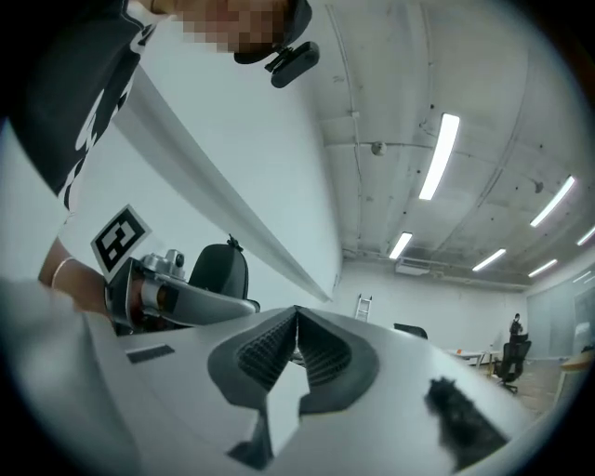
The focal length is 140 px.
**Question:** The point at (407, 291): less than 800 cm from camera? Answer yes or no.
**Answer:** yes

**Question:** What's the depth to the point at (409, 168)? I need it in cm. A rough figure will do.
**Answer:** 172 cm or so.

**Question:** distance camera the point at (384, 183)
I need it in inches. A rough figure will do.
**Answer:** Somewhere near 83 in.

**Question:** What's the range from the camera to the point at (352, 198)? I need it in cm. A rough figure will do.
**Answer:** That's 247 cm.

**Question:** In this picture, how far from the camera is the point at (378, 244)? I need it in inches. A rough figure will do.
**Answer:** I'd say 143 in.

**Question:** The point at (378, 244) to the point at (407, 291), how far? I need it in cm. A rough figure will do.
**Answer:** Roughly 184 cm in a straight line.

